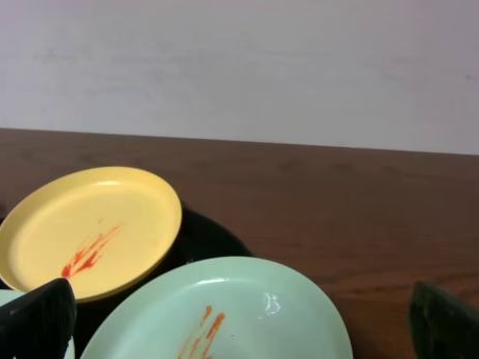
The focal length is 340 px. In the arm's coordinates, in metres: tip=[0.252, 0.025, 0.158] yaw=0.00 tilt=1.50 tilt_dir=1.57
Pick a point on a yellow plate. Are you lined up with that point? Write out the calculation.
Yellow plate: at (90, 230)
Going straight down, the gripper lands: below the picture
Gap right in the picture ≈ -0.172 m
Gap up in the picture ≈ 0.243 m
Picture right, in the arm's axes = (cos(yaw), sin(yaw)) = (cos(0.00), sin(0.00)) = (1.000, 0.000)
Picture up, in the arm's axes = (-sin(yaw), cos(yaw)) = (0.000, 1.000)
Move = gap right · picture right + gap up · picture up = -0.172 · (1.000, 0.000) + 0.243 · (0.000, 1.000) = (-0.172, 0.243) m
Target = tip + move = (0.252, 0.025) + (-0.172, 0.243) = (0.080, 0.268) m
Distance to move = √((-0.172)² + 0.243²) = 0.298 m
Lined up (within 0.02 m)? 0.298 ≥ 0.02, so no
